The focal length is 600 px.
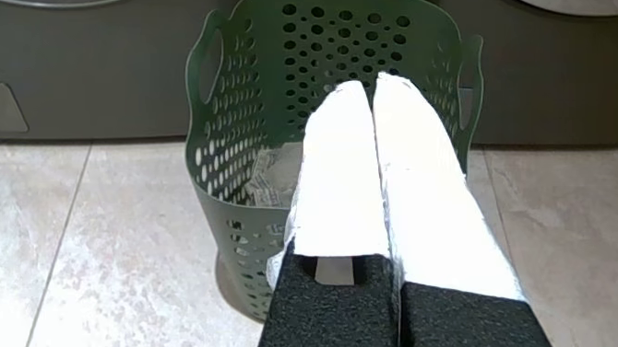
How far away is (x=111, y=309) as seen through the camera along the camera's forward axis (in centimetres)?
86.1

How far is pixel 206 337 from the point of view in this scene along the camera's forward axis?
84.0 centimetres

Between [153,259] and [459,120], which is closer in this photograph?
[459,120]

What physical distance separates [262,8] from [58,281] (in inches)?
19.35

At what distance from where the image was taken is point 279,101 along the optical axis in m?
0.964

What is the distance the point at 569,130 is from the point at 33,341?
89.9 cm

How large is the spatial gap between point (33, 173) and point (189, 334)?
1.327 ft

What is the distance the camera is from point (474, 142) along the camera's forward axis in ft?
3.464

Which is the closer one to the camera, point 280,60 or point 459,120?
point 459,120

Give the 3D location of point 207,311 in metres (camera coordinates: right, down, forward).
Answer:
(-0.143, 0.191, 0.862)

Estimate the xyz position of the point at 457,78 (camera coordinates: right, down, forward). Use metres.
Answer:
(0.185, -0.120, 0.739)

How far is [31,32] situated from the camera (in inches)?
33.47

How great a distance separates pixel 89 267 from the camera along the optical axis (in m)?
0.902

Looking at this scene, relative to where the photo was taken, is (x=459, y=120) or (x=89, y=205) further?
(x=89, y=205)

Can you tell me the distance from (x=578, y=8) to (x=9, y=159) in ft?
3.051

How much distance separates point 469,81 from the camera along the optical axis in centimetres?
69.6

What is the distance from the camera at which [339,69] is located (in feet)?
3.009

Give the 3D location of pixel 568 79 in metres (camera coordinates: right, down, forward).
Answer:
(0.413, -0.151, 0.933)

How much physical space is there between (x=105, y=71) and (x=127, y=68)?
0.034m

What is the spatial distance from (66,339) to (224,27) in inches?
18.57

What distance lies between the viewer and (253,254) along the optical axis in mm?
676
